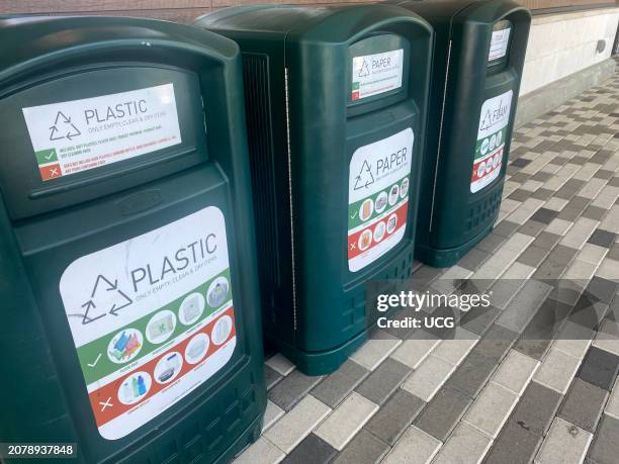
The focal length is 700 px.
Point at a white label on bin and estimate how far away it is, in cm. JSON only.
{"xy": [151, 319], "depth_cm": 154.8}
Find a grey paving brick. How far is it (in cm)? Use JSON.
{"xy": [394, 416], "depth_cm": 201.6}
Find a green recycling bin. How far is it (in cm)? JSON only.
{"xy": [330, 163], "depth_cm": 186.1}
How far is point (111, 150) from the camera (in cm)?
140.7
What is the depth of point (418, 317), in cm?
245.5
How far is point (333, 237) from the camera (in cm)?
196.6
